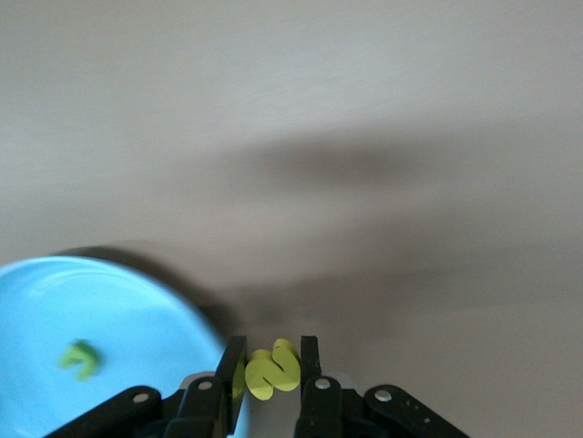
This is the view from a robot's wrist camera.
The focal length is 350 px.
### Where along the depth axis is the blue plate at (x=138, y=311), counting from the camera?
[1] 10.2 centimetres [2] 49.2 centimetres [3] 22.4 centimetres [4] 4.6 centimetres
[3] 22.4 centimetres

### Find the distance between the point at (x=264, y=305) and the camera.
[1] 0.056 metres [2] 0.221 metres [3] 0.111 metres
[2] 0.221 metres

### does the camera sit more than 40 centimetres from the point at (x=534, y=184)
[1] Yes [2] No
[2] No

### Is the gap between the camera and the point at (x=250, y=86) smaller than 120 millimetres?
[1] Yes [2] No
[2] No

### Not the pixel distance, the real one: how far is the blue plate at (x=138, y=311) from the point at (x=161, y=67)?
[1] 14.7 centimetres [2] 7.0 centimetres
[1] 14.7 centimetres

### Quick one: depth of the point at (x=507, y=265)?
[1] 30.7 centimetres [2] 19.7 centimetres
[2] 19.7 centimetres

